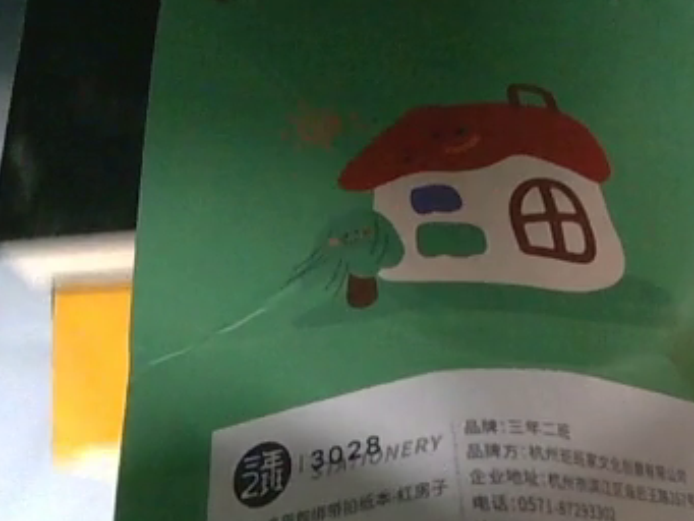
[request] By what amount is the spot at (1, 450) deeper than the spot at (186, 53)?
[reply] 61 millimetres
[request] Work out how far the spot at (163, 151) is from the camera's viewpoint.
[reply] 115 millimetres
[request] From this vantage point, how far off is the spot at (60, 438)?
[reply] 165 millimetres
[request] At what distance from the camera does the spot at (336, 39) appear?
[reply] 126 millimetres
